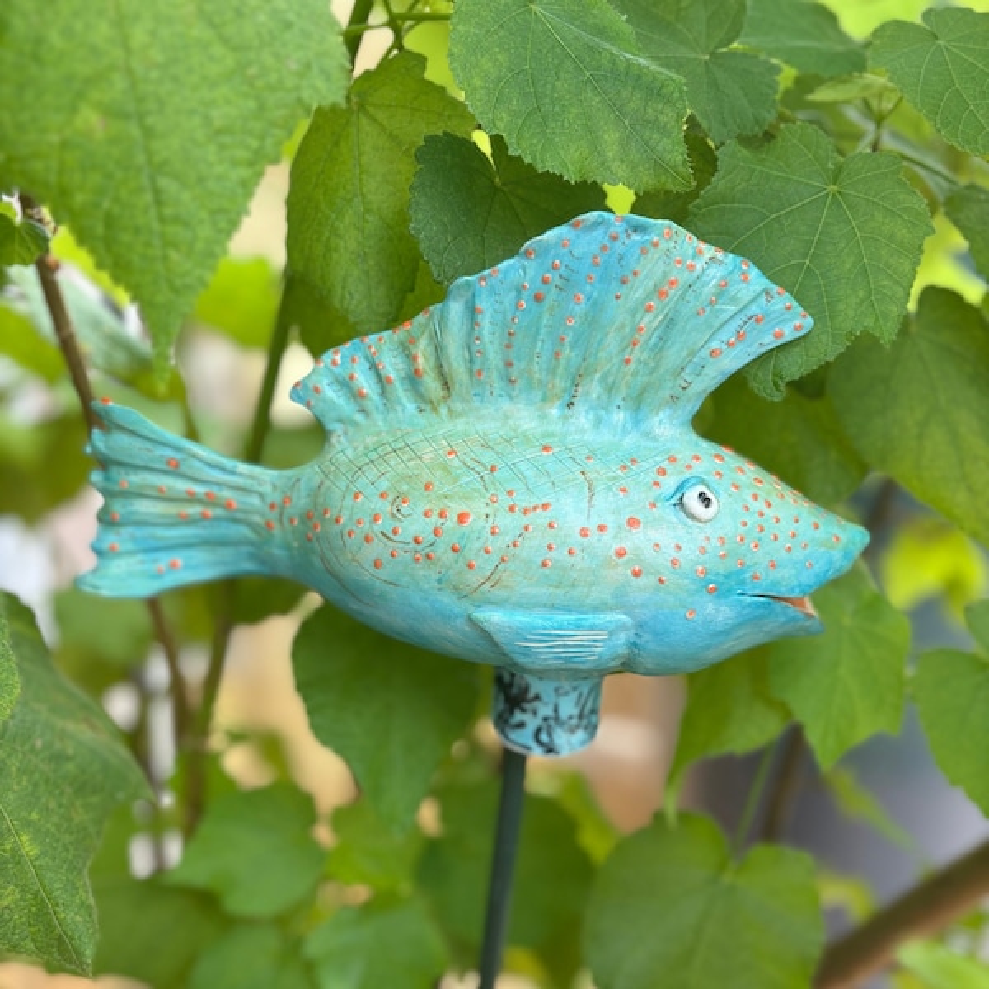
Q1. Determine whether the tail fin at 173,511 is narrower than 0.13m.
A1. yes

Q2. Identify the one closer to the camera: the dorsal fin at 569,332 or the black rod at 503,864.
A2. the dorsal fin

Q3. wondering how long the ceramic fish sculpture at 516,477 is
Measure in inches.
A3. 10.3in

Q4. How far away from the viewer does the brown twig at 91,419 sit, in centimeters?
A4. 69.2cm

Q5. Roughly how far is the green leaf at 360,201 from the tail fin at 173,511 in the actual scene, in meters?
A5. 0.133m

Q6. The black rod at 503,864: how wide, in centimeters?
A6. 0.9cm

